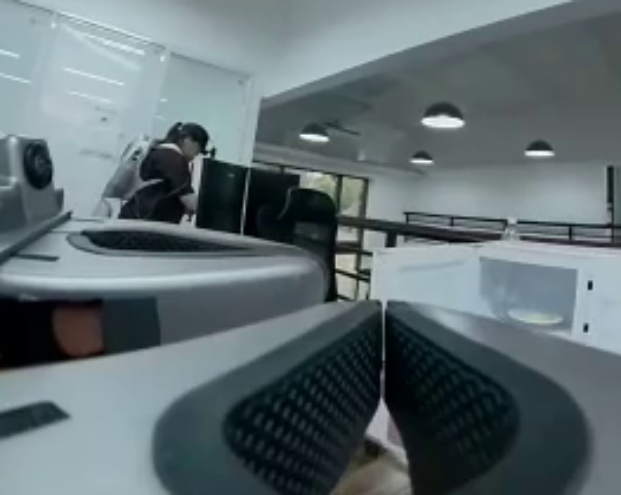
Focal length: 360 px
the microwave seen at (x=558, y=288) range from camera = 2.9 feet
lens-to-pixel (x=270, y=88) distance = 12.2 feet
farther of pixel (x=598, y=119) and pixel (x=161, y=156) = Pixel (x=598, y=119)
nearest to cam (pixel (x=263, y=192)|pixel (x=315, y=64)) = Pixel (x=263, y=192)
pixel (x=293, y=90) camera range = 11.1 feet
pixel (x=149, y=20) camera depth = 10.0 feet
